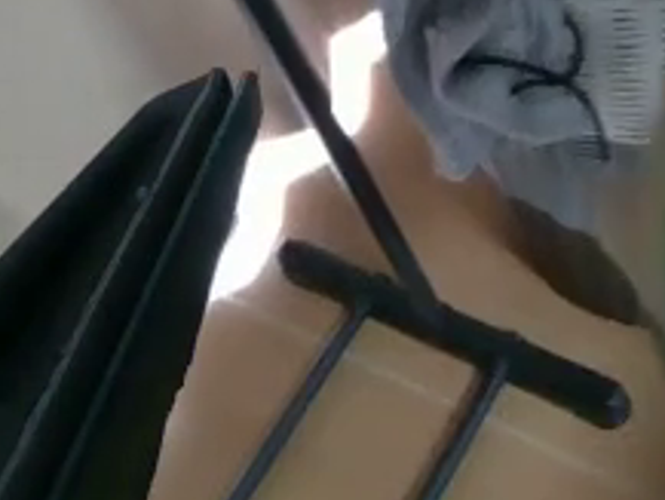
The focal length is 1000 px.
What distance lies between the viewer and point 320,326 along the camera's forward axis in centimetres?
103.3

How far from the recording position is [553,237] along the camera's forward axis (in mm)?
850

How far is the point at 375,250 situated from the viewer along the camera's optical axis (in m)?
1.054

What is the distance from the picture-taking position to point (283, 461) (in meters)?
0.977

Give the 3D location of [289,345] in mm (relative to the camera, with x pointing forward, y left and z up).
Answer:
(1036, 38, -90)

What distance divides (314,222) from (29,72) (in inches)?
13.86

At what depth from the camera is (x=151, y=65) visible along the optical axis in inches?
36.63

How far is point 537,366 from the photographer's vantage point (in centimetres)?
91.0

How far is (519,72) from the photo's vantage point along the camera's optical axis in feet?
1.801

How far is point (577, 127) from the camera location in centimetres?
60.0

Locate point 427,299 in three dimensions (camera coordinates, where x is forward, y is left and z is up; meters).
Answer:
(0.937, -0.088, -0.043)

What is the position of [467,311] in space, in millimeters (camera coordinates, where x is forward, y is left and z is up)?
(977, -130, -58)

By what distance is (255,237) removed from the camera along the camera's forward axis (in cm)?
110.9
